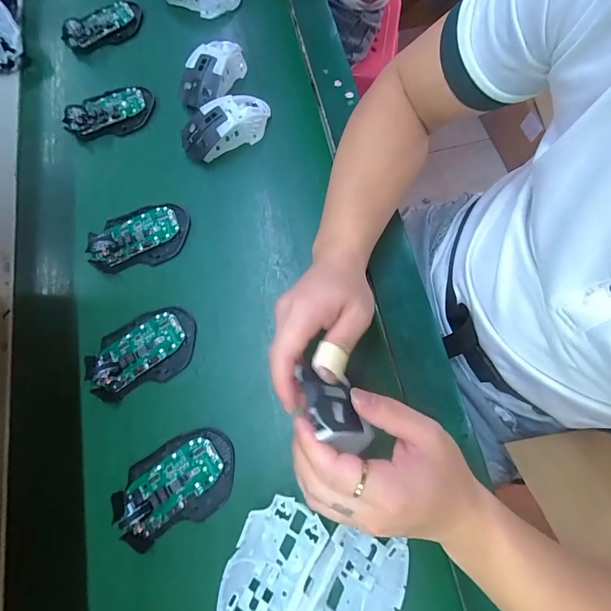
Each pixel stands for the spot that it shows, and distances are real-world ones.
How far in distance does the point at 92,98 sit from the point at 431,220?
491mm

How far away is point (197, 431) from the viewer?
14.36 inches

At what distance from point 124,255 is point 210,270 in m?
0.10

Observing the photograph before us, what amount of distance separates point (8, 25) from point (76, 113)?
0.19m

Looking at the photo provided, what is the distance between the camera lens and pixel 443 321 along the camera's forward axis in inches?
16.44

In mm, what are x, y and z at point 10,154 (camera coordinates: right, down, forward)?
(-398, -205, 458)

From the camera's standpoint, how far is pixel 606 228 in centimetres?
23.3

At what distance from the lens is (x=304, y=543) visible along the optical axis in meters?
0.32

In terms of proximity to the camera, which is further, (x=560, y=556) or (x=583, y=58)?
(x=560, y=556)

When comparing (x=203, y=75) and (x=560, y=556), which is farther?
(x=203, y=75)

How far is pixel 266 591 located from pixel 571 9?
1.545 ft

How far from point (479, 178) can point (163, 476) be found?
1.975 ft

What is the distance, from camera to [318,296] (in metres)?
0.29

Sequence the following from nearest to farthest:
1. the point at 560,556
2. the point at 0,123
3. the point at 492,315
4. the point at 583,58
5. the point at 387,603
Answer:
the point at 583,58 < the point at 560,556 < the point at 387,603 < the point at 492,315 < the point at 0,123

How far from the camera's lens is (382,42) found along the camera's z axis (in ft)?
2.58

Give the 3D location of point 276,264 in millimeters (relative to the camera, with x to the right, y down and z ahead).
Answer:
(-33, -47, 400)

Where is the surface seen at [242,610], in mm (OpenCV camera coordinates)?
(-52, 248, 313)

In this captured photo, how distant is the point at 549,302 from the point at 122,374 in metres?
0.40

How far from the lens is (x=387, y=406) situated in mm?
269

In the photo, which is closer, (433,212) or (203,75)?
(203,75)

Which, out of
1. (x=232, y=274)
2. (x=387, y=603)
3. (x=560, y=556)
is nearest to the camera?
(x=560, y=556)

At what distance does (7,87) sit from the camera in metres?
0.47

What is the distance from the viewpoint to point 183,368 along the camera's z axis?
379 millimetres
